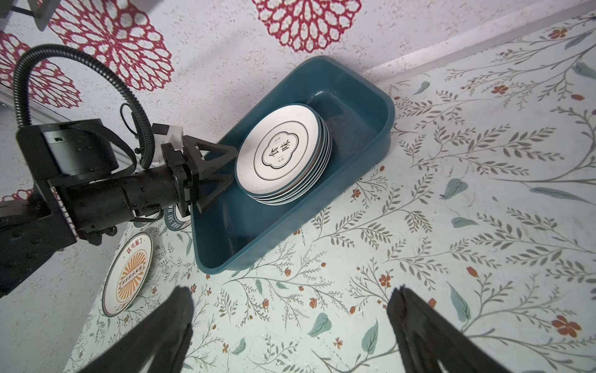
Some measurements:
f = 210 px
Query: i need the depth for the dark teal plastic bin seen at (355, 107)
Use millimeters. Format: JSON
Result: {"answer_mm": 359}
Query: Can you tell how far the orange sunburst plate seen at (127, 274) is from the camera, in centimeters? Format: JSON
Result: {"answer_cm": 52.0}
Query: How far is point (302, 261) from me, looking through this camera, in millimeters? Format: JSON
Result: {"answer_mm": 309}
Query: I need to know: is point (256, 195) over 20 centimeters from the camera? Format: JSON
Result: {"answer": true}
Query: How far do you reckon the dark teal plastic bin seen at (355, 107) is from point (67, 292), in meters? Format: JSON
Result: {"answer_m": 0.854}
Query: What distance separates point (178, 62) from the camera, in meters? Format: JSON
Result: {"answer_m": 0.422}
